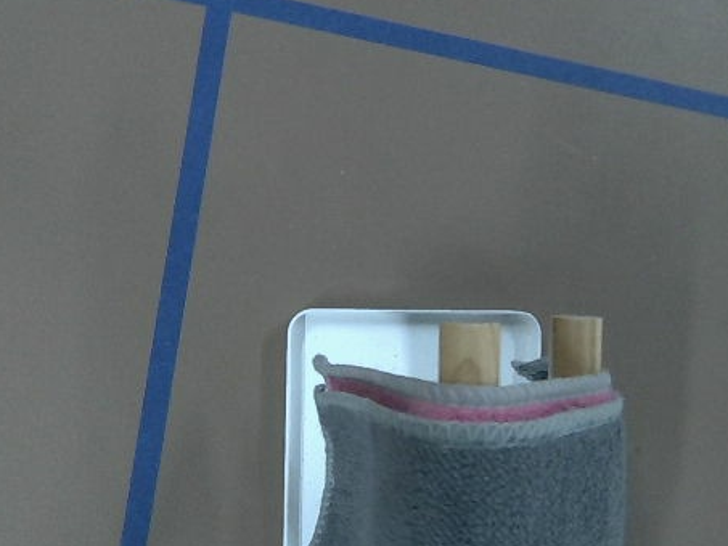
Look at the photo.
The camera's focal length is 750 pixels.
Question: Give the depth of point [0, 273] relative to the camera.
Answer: I'd say 28.7 cm.

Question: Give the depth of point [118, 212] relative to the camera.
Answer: I'd say 29.4 cm.

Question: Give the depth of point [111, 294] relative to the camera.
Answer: I'd say 29.3 cm.

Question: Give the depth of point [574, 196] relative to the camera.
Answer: I'd say 32.6 cm.

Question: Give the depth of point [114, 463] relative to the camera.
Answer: I'd say 29.1 cm.

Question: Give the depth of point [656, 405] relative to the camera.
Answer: I'd say 32.9 cm.

